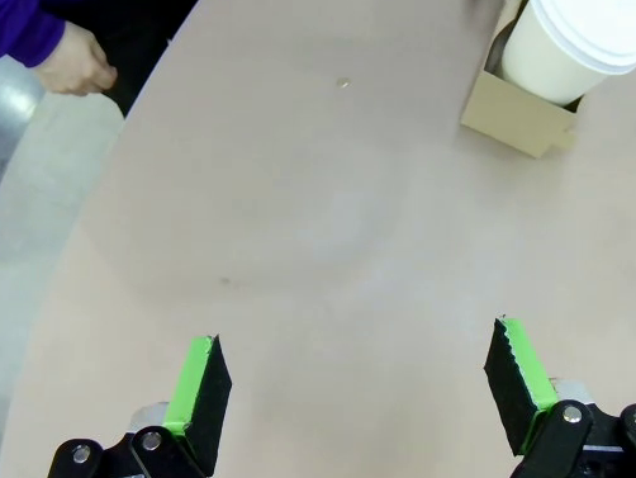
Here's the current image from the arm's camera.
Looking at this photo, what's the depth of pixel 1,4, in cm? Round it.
35

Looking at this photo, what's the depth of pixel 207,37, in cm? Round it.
46

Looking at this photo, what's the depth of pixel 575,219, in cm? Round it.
37

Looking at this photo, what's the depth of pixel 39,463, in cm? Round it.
38

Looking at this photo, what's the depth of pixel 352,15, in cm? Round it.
45

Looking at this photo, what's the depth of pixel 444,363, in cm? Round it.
36

